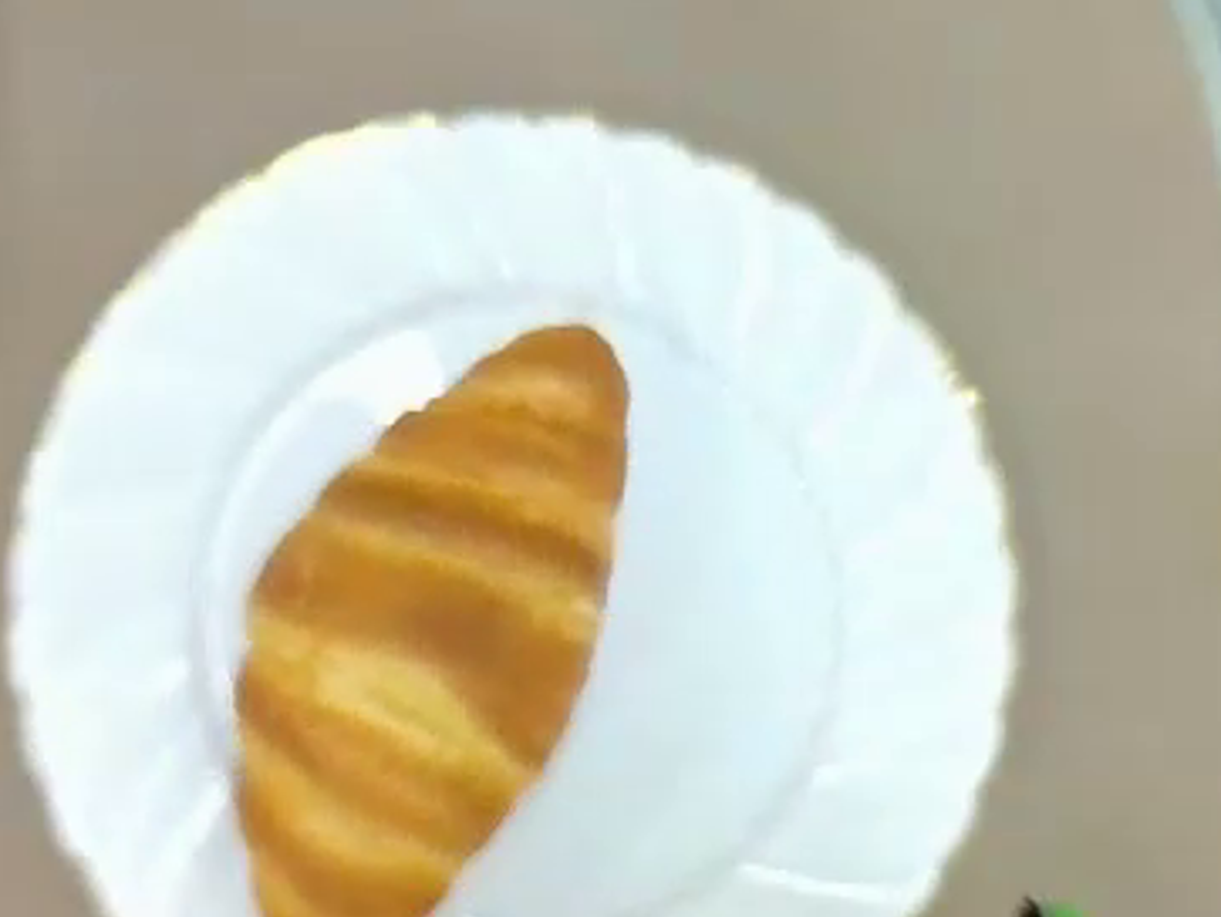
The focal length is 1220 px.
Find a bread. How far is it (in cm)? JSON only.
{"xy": [423, 615], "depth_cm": 22.4}
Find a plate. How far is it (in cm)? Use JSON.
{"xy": [747, 814], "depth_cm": 27.2}
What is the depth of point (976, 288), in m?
0.283
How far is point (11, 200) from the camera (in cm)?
26.4
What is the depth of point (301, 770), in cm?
22.8
